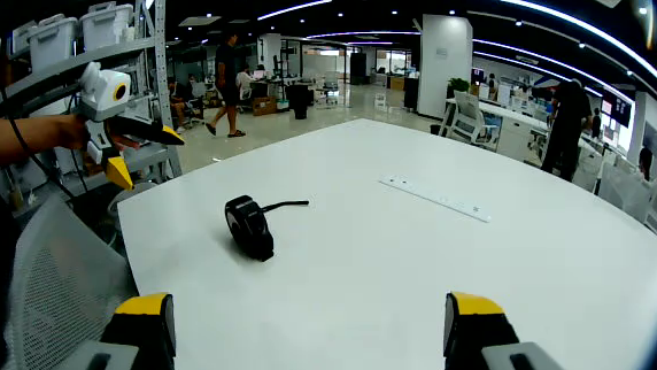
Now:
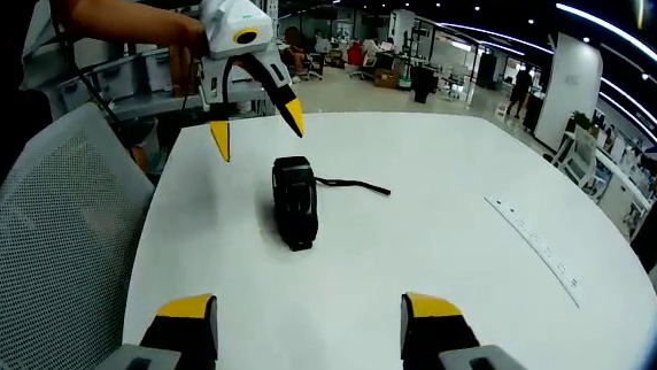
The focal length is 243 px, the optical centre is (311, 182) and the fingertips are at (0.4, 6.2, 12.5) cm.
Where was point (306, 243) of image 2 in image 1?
[269, 253]
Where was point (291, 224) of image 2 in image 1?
[255, 243]
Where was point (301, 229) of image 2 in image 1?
[263, 244]
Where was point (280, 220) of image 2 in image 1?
[245, 243]
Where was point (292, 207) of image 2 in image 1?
[254, 231]
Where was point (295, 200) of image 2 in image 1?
[255, 225]
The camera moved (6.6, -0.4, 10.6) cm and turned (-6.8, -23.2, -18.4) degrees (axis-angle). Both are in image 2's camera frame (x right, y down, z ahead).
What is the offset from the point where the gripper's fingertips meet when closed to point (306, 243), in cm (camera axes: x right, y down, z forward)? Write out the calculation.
Same point in image 1: (269, 253)
Lens distortion: too large to triangulate
Depth by eye ~ 27.2 cm
Right of the camera ~ -0.5 cm
Down from the camera ~ 7.0 cm
From the fingertips = (right, down, depth) - fingertips = (-0.5, 7.0, 27.2) - (0.4, 6.2, 12.5) = (-0.9, 0.8, 14.7) cm
Between the fingers? no
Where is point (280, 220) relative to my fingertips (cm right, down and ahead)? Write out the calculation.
Same point in image 1: (245, 243)
Lens distortion: too large to triangulate
Depth by eye ~ 27.7 cm
Right of the camera = (x - centre x) * depth / focal length = (280 - 311) * 27.7 / 243 = -3.5 cm
Down from the camera = (y - centre y) * depth / focal length = (220 - 182) * 27.7 / 243 = 4.3 cm
From the fingertips = (right, down, depth) - fingertips = (-3.5, 4.3, 27.7) - (0.4, 6.2, 12.5) = (-3.9, -1.9, 15.2) cm
Between the fingers? no
